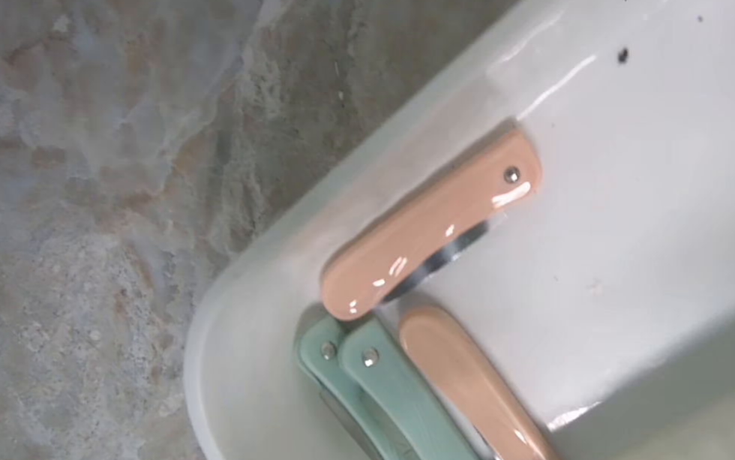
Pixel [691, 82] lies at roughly 15 cm from the camera.
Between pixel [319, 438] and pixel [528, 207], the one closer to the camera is pixel [528, 207].
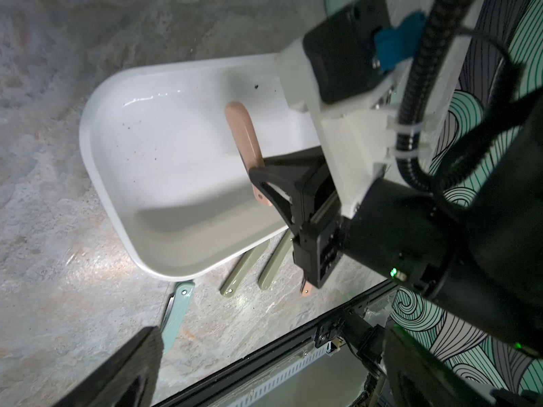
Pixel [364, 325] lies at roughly 53 cm from the camera.
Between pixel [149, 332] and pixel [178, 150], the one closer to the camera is pixel [149, 332].
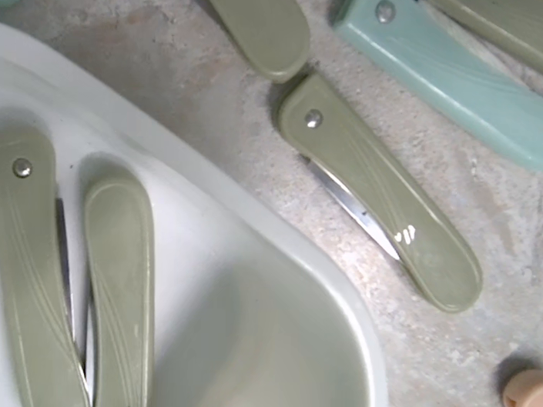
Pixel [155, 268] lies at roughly 17 cm from the camera.
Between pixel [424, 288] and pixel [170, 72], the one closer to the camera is pixel [170, 72].
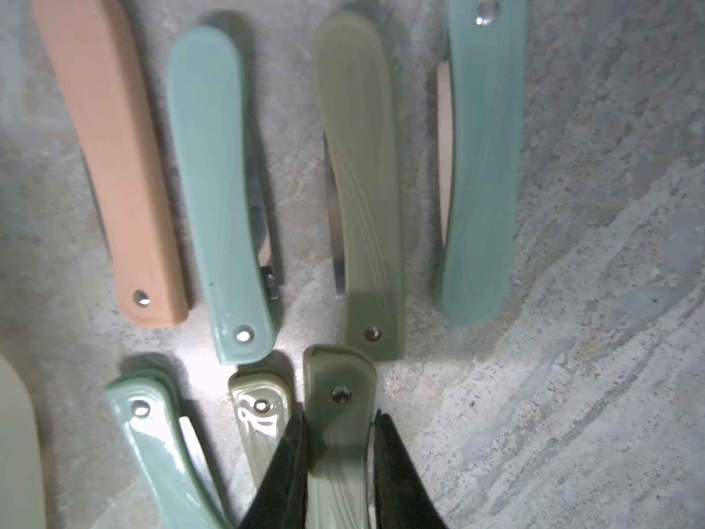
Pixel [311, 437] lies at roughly 9 cm from the camera.
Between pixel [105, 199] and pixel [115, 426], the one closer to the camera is pixel [105, 199].
